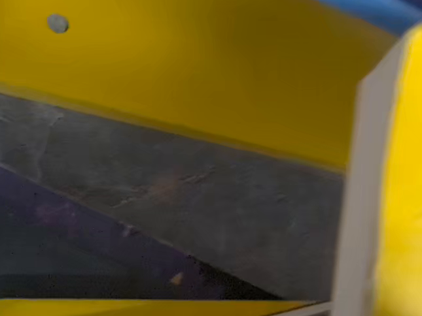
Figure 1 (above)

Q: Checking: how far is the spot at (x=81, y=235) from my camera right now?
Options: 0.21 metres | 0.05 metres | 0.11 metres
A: 0.21 metres
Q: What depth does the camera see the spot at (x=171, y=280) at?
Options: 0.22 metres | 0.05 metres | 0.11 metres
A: 0.22 metres
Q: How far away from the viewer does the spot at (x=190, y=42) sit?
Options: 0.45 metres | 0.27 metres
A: 0.27 metres
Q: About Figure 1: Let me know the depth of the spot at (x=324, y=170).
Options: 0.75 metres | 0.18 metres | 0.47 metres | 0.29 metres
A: 0.29 metres
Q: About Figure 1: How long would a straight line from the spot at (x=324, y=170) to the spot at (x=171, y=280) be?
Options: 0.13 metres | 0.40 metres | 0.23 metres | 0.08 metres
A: 0.13 metres
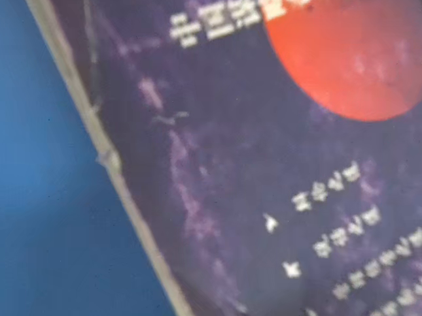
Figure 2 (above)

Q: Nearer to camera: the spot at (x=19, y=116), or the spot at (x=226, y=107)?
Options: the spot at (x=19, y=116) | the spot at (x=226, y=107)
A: the spot at (x=226, y=107)
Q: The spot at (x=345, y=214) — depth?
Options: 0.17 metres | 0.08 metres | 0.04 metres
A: 0.08 metres
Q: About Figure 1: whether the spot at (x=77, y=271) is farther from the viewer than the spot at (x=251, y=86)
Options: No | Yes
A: No
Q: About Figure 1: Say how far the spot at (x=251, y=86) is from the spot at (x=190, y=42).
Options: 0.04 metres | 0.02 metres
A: 0.04 metres
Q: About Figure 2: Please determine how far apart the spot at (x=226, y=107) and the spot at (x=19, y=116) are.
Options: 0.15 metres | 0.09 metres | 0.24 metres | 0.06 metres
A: 0.06 metres
